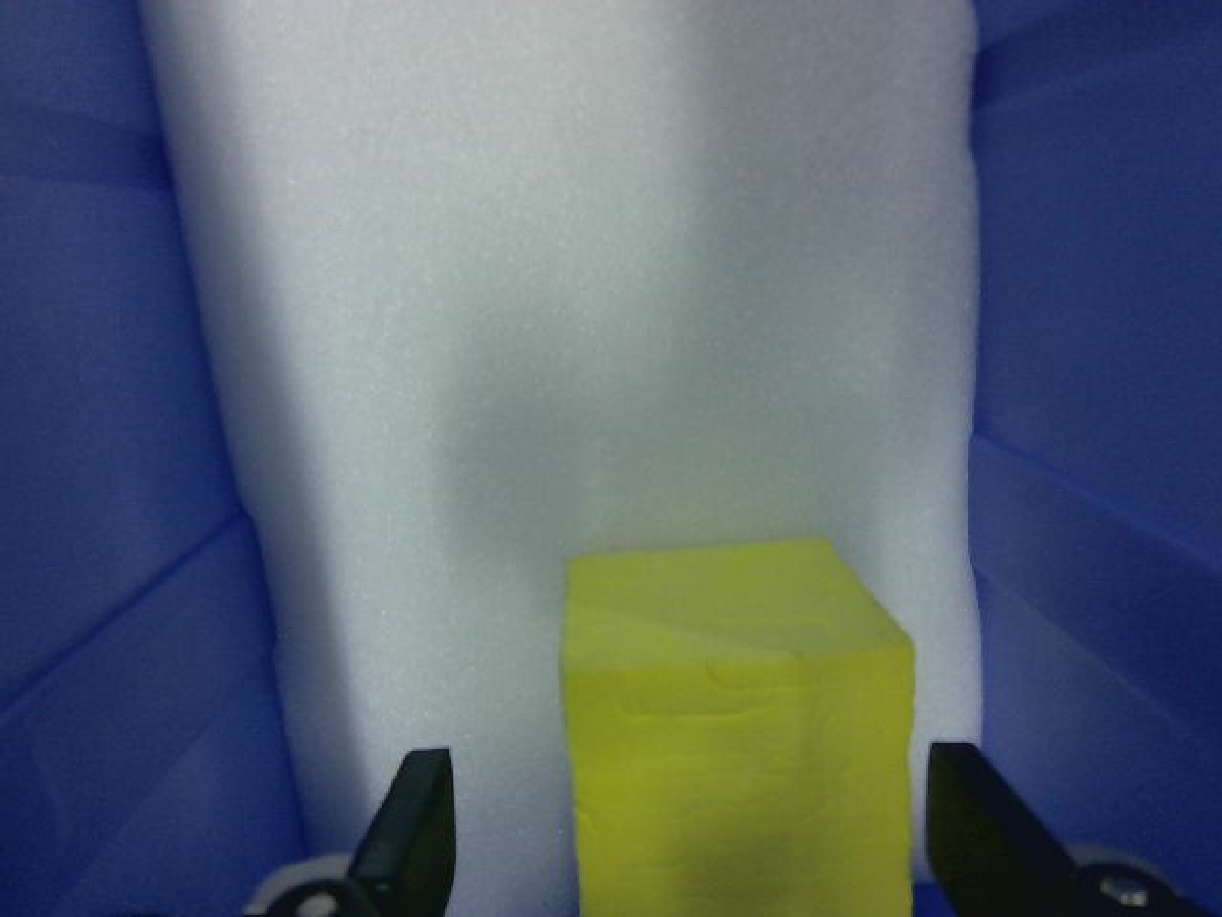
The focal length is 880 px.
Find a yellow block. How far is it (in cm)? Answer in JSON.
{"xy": [739, 677], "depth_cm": 15.4}
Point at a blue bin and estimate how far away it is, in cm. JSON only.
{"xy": [149, 801], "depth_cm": 16.1}
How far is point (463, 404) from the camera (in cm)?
20.1
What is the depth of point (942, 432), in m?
0.20
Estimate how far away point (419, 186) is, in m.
0.19
